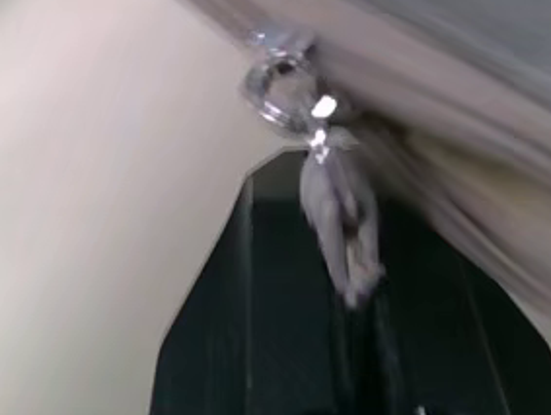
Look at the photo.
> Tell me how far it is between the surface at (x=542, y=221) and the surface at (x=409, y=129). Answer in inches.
approximately 0.6 inches
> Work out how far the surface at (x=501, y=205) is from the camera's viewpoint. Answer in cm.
approximately 7.4 centimeters
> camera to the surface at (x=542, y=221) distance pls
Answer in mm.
approximately 75 millimeters
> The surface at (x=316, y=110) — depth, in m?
approximately 0.075 meters
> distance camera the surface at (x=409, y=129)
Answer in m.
approximately 0.076 meters
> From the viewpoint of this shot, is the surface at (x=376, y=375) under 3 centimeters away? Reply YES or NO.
NO
